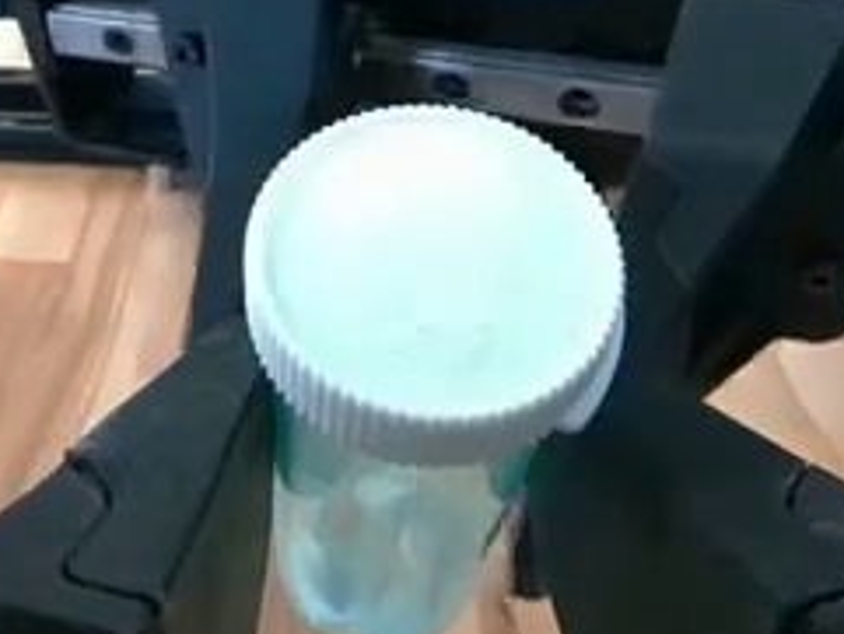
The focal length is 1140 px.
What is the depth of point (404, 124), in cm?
9.5
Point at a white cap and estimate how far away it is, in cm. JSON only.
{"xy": [432, 362], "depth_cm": 8.2}
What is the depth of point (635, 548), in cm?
7.9
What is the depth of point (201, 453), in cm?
7.6
